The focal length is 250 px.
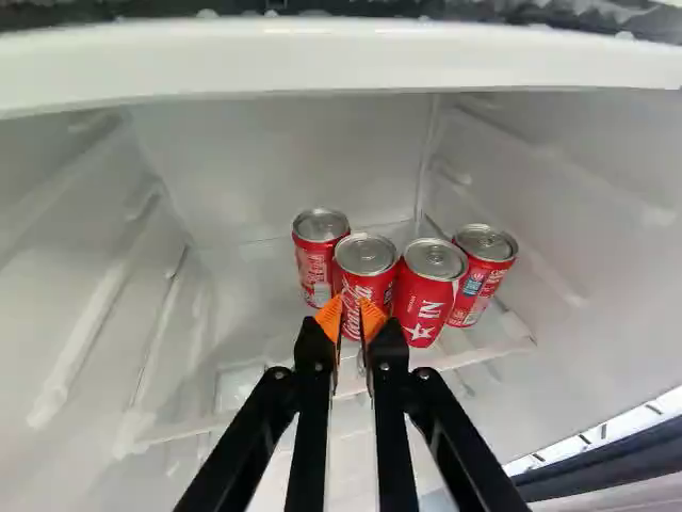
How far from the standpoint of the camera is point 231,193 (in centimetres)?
35.5

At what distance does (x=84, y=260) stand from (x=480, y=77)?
11.10 inches

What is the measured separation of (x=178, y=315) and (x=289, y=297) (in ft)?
0.615

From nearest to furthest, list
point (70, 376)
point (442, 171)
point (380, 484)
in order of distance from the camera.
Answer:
point (380, 484), point (70, 376), point (442, 171)

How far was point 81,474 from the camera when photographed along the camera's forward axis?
16.3 centimetres

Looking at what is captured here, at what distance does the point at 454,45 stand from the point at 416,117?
313 mm

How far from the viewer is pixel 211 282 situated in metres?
0.418

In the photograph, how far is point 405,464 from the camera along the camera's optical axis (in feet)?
0.285

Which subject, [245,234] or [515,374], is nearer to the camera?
[515,374]

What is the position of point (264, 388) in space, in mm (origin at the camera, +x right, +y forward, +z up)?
(-40, 117, -56)

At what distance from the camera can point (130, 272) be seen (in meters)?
0.245

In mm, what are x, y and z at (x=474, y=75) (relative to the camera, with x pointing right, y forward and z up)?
(43, 87, 67)

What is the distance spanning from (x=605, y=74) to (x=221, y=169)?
0.363m

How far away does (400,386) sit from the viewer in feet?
0.393

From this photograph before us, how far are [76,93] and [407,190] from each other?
401 millimetres

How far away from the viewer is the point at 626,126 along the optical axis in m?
0.163

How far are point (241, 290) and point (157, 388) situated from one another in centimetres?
21.0

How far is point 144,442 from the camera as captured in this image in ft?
0.661

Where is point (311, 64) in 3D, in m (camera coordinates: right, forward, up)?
(-0.012, 0.075, 0.061)

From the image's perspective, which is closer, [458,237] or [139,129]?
[458,237]

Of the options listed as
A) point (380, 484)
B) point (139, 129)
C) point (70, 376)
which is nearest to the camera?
point (380, 484)

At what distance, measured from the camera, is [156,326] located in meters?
0.274
